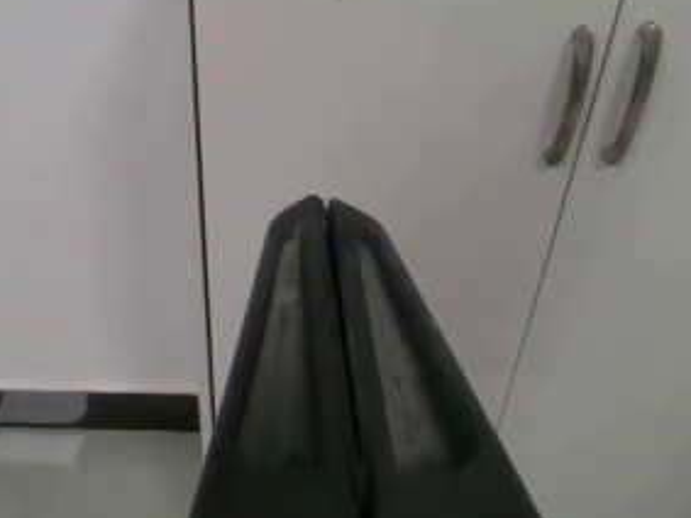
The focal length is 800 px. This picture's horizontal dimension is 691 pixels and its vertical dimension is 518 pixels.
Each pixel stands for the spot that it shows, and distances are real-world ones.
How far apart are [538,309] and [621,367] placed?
94 millimetres

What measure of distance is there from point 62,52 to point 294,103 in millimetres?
272

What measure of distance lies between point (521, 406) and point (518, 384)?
0.088ft

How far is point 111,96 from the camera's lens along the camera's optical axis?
2.112 ft

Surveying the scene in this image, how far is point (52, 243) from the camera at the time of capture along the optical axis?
0.751m

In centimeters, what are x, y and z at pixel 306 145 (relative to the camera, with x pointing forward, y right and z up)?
(45.9, -2.3, 6.5)

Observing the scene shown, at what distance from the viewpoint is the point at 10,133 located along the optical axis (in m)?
0.659

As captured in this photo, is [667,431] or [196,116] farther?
[667,431]

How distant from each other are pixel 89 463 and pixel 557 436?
0.536m

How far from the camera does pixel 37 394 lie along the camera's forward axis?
900mm

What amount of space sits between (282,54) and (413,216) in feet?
0.441

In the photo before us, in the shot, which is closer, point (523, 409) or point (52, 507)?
point (523, 409)

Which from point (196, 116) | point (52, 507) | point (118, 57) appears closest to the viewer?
point (196, 116)

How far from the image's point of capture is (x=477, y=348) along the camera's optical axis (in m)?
0.574

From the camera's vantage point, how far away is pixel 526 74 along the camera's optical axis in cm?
45.1

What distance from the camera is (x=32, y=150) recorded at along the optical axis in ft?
2.208

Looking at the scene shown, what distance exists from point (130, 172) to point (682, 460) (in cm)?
52.5

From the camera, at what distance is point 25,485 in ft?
2.851

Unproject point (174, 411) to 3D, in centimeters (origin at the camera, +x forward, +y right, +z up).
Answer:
(93.8, -20.4, -18.2)

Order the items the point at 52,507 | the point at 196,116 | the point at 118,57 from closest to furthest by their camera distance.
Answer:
the point at 196,116 < the point at 118,57 < the point at 52,507

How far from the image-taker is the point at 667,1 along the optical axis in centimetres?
43.0

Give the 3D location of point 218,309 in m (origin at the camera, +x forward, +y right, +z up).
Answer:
(0.523, -0.084, -0.033)

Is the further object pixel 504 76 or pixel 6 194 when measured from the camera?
pixel 6 194
